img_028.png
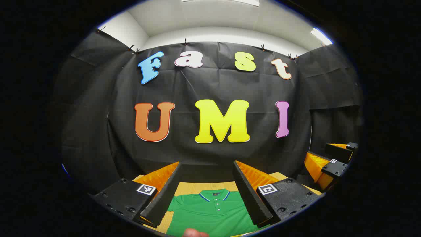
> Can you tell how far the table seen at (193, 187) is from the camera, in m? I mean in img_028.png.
roughly 0.512 m
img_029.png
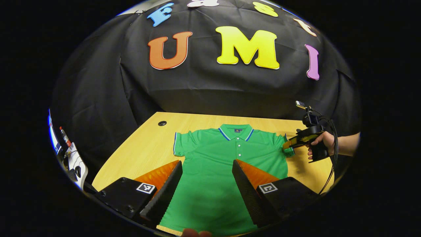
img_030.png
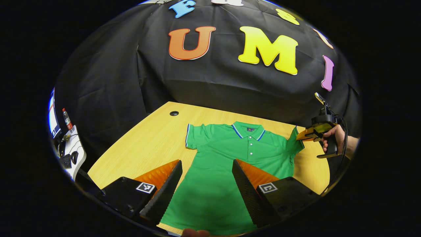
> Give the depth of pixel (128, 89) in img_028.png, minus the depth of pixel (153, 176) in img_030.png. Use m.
0.503 m
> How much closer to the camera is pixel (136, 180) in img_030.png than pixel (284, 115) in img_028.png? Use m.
0.531 m
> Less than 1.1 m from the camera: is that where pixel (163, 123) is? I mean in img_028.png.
yes
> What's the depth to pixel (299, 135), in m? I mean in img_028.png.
roughly 0.594 m
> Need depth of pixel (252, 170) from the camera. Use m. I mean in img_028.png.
roughly 0.106 m
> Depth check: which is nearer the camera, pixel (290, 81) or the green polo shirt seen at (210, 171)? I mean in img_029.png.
the green polo shirt seen at (210, 171)
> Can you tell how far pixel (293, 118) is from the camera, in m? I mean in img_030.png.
roughly 0.515 m
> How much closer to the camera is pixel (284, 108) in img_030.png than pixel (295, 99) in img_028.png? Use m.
0.088 m
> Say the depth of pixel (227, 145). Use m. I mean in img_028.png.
roughly 0.589 m
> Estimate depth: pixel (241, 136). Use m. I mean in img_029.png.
roughly 0.439 m
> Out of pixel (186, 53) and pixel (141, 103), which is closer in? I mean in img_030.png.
pixel (186, 53)
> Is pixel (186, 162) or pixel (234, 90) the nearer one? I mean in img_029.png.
pixel (186, 162)
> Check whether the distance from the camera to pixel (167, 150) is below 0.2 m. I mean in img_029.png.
no
